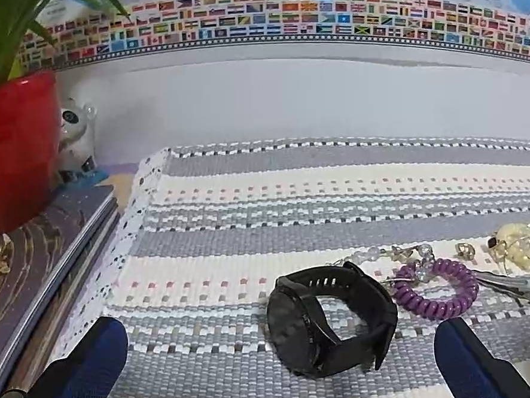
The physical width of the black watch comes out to 0.067 m.
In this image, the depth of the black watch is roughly 0.161 m.
